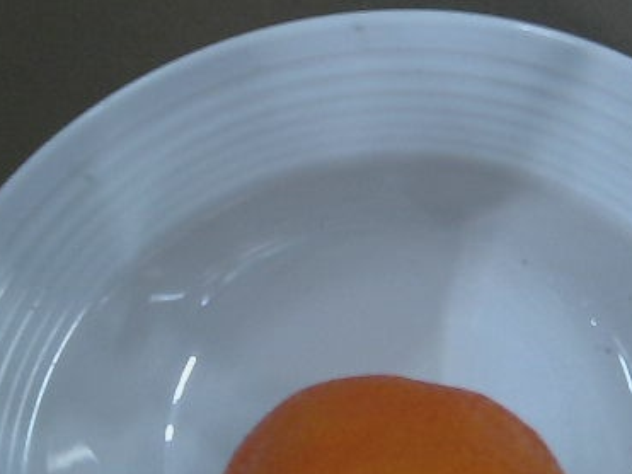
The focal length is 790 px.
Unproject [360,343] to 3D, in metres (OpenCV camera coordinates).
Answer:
(0.010, 0.025, 0.189)

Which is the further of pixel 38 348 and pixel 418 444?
pixel 38 348

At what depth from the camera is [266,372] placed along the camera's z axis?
190 mm

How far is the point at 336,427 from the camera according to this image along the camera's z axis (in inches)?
5.69

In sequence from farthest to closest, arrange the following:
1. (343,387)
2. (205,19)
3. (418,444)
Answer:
(205,19), (343,387), (418,444)

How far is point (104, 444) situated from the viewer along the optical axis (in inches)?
7.19

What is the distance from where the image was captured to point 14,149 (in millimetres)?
190

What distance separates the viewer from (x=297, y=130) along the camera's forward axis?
0.521ft

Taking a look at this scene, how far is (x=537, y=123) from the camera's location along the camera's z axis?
159 mm

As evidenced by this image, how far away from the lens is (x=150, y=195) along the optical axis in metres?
0.161

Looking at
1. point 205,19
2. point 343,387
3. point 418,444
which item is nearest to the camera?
point 418,444

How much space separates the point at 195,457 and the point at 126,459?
0.052 feet

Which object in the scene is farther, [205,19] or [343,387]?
[205,19]

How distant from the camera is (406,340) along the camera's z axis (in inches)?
7.43

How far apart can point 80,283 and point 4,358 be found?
0.022m

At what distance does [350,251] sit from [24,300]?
70 mm

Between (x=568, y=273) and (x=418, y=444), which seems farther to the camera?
(x=568, y=273)

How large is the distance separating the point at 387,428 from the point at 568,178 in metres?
0.064

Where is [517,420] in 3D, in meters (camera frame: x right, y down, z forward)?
(0.046, 0.042, 0.183)

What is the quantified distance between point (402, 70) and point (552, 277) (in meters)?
0.063

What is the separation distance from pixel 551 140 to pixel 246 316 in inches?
3.09

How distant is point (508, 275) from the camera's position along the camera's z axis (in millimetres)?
185

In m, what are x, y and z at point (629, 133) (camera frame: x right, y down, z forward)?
(0.063, -0.021, 0.158)
